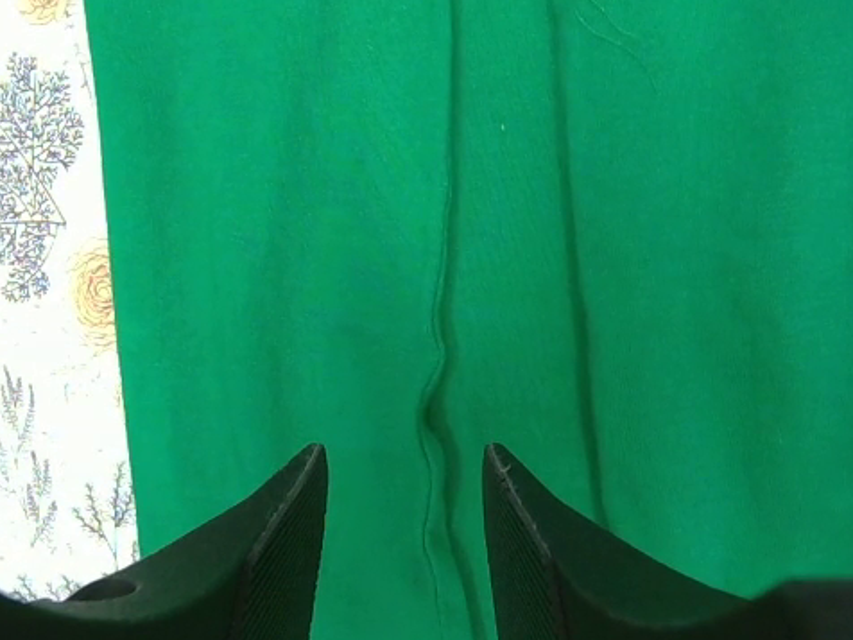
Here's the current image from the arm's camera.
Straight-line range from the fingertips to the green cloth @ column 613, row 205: 3 inches.
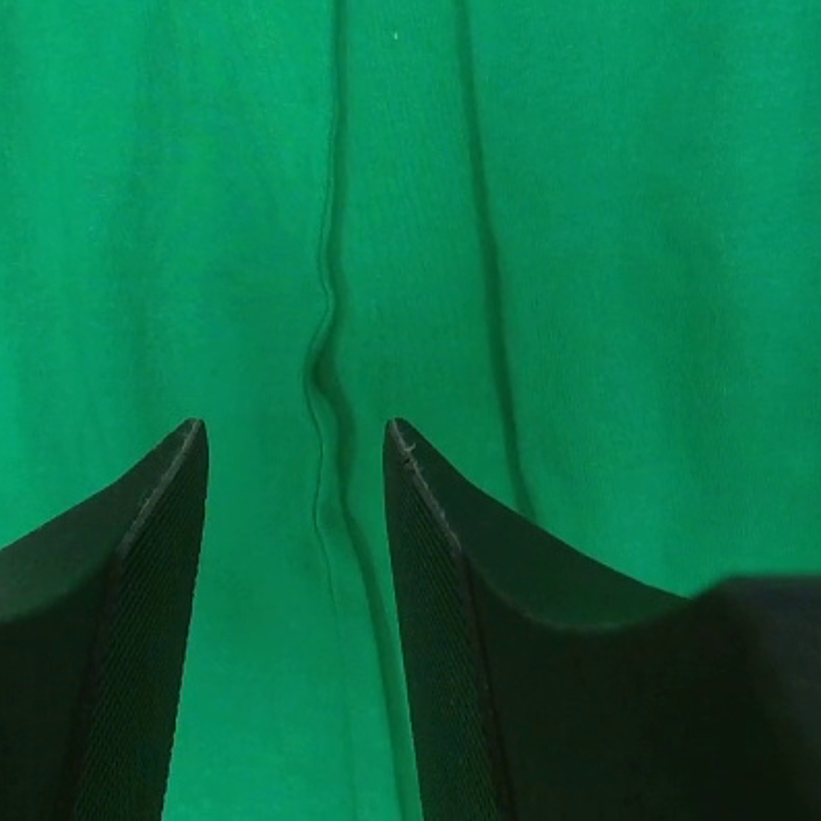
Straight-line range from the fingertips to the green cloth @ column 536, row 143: 3 inches.
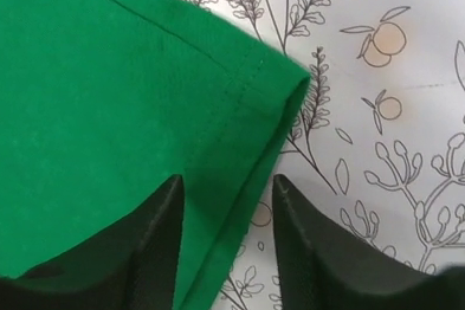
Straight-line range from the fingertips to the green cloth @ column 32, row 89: 3 inches.
